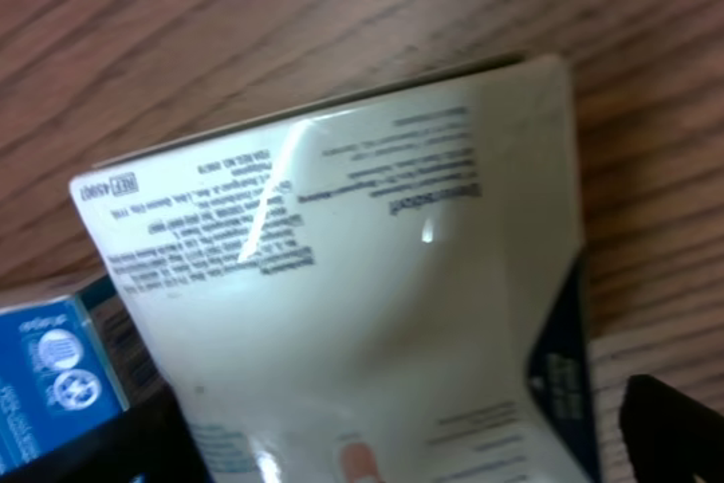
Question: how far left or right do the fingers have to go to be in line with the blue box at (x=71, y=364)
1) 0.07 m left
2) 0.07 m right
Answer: 1

